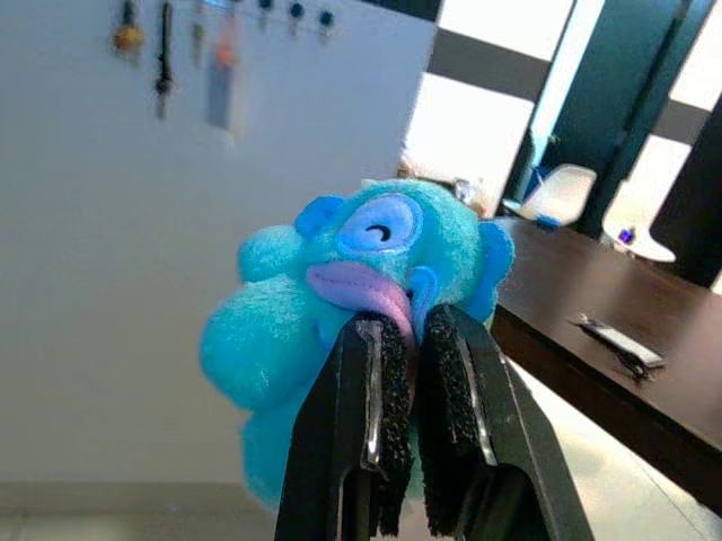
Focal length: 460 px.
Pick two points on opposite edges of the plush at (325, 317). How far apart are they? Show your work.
Actual size ~ 7.6 cm
Edge pixels: (231, 399), (459, 202)
Size in pixels = sqrt((459 - 231)**2 + (399 - 202)**2) = 301 px
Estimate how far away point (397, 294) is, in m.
0.10
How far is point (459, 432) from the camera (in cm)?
7.0
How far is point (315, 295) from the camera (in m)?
0.11
